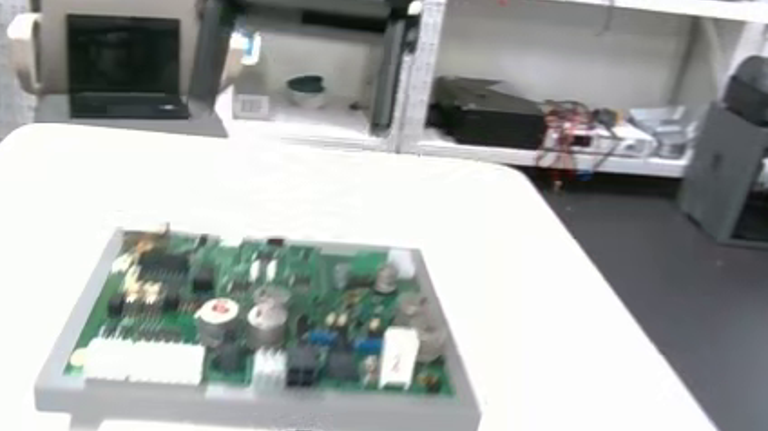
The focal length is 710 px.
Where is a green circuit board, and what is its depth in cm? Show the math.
Position in the image: (341, 317)
Endpoints: (95, 301), (404, 321)
Apparent size = √((404 - 95)² + (321 - 301)²) = 310 px
Actual size ≈ 15.8 cm
Depth = focal length × actual size / apparent size = 710 × 15.8 / 310 = 36.2 cm
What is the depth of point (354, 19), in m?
0.387
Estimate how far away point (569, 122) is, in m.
2.854
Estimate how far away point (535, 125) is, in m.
2.751
